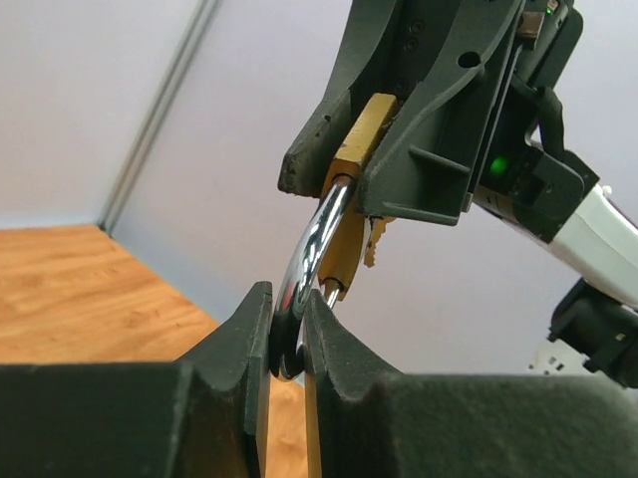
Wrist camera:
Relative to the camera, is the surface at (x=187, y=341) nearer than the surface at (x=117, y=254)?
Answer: Yes.
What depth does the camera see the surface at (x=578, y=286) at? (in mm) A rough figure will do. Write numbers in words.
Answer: Four hundred seventy-two millimetres.
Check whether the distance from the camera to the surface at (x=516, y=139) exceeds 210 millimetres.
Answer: Yes.
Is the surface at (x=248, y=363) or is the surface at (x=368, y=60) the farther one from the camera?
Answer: The surface at (x=368, y=60).
